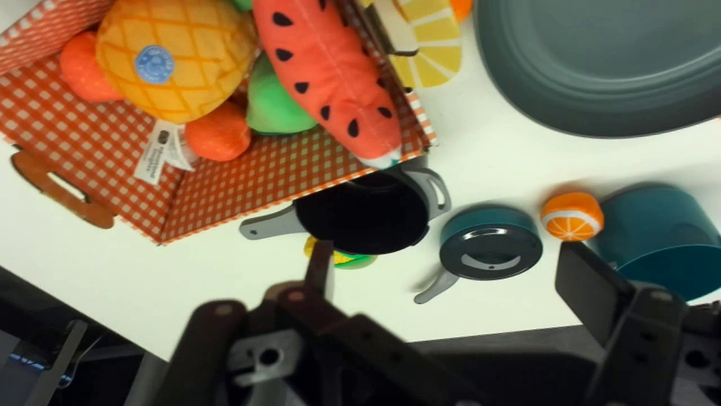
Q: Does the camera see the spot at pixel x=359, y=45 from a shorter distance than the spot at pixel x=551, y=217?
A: yes
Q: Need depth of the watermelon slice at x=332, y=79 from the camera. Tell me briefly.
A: The camera is 244 millimeters from the watermelon slice at x=332, y=79.
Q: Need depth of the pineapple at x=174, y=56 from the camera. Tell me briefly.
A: Estimated at 250 millimeters.
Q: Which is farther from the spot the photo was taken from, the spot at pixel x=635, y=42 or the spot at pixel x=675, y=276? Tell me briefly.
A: The spot at pixel x=675, y=276 is more distant.
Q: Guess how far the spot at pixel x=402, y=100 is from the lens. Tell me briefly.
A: That's 290 millimeters.
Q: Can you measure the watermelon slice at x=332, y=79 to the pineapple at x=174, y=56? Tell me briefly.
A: Somewhere around 97 millimeters.
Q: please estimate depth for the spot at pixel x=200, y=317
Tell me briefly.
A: The camera is 105 millimeters from the spot at pixel x=200, y=317.
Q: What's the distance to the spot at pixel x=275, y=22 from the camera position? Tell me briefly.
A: The depth is 229 millimeters.
